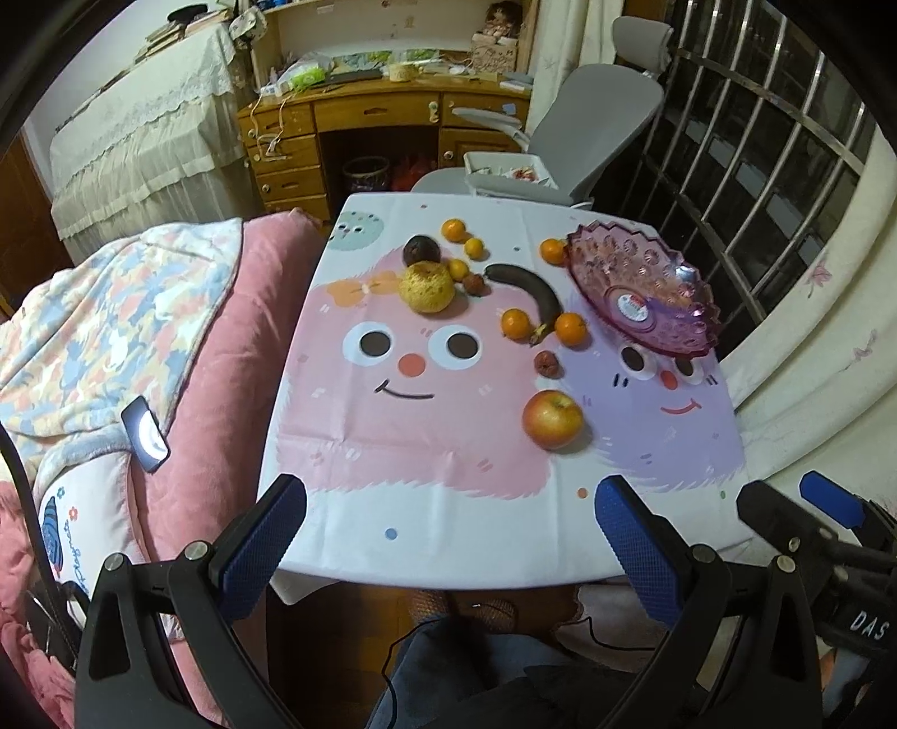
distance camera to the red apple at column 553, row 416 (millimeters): 343
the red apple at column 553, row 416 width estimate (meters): 0.064
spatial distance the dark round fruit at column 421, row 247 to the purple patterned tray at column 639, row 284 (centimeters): 37.6
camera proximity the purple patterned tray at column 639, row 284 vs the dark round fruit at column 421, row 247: dark round fruit
